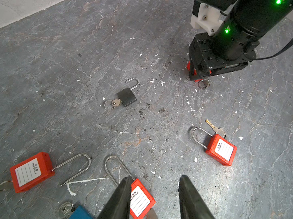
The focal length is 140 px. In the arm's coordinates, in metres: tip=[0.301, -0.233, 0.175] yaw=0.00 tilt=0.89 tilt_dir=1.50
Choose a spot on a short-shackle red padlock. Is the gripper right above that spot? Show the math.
Short-shackle red padlock: at (221, 149)
Spot straight below the gripper: (146, 179)
Gap right in the image ≈ 0.138 m
Gap up in the image ≈ 0.045 m
Image right, in the arm's axes = (cos(yaw), sin(yaw)) = (cos(0.00), sin(0.00)) = (1.000, 0.000)
Image up, in the arm's axes = (-sin(yaw), cos(yaw)) = (0.000, 1.000)
Move = gap right × image right + gap up × image up = 0.138 × (1.000, 0.000) + 0.045 × (0.000, 1.000) = (0.138, 0.045) m
New position = tip + move = (0.301, -0.233) + (0.138, 0.045) = (0.439, -0.188) m
Distance to move = √(0.138² + 0.045²) = 0.145 m
Lined up (within 0.02 m)? 0.145 ≥ 0.02, so no
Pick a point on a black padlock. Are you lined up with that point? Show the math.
Black padlock: at (127, 96)
Spot straight below the gripper: (146, 179)
Gap right in the image ≈ -0.043 m
Gap up in the image ≈ 0.145 m
Image right, in the arm's axes = (cos(yaw), sin(yaw)) = (cos(0.00), sin(0.00)) = (1.000, 0.000)
Image up, in the arm's axes = (-sin(yaw), cos(yaw)) = (0.000, 1.000)
Move = gap right × image right + gap up × image up = -0.043 × (1.000, 0.000) + 0.145 × (0.000, 1.000) = (-0.043, 0.145) m
New position = tip + move = (0.301, -0.233) + (-0.043, 0.145) = (0.258, -0.088) m
Distance to move = √((-0.043)² + 0.145²) = 0.151 m
Lined up (within 0.02 m)? 0.151 ≥ 0.02, so no
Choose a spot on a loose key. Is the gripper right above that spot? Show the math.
Loose key: at (213, 126)
Spot straight below the gripper: (146, 179)
Gap right in the image ≈ 0.143 m
Gap up in the image ≈ 0.093 m
Image right, in the arm's axes = (cos(yaw), sin(yaw)) = (cos(0.00), sin(0.00)) = (1.000, 0.000)
Image up, in the arm's axes = (-sin(yaw), cos(yaw)) = (0.000, 1.000)
Move = gap right × image right + gap up × image up = 0.143 × (1.000, 0.000) + 0.093 × (0.000, 1.000) = (0.143, 0.093) m
New position = tip + move = (0.301, -0.233) + (0.143, 0.093) = (0.444, -0.140) m
Distance to move = √(0.143² + 0.093²) = 0.171 m
Lined up (within 0.02 m)? 0.171 ≥ 0.02, so no
